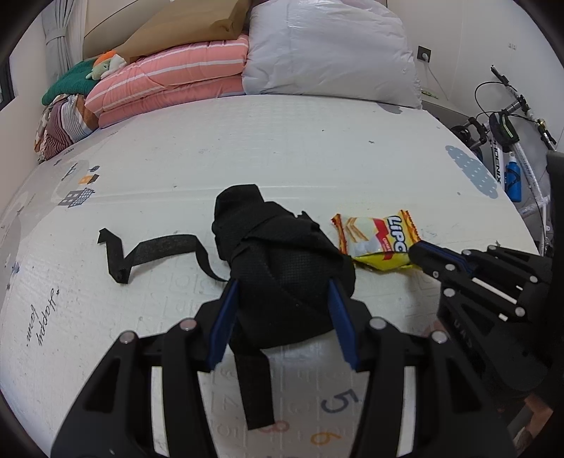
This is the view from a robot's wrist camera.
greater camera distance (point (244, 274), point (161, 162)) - point (161, 162)
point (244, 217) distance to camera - 13.5cm
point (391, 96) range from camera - 45.1cm
